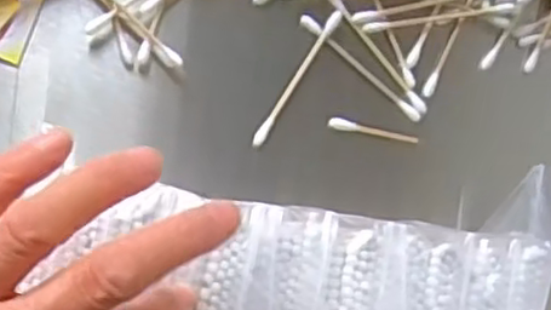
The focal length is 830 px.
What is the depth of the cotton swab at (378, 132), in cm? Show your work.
Opposite edges: (327, 122), (418, 140)
Actual span ≈ 4.5 cm
Apparent span = √((418 - 327)² + (140 - 122)²) = 93 px
Depth = focal length × actual span / apparent span = 830 × 4.5 / 93 = 40.2 cm
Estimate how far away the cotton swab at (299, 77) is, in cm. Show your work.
Opposite edges: (339, 10), (253, 147)
Actual span ≈ 7.6 cm
Apparent span = √((339 - 253)² + (147 - 10)²) = 162 px
Depth = focal length × actual span / apparent span = 830 × 7.6 / 162 = 38.9 cm
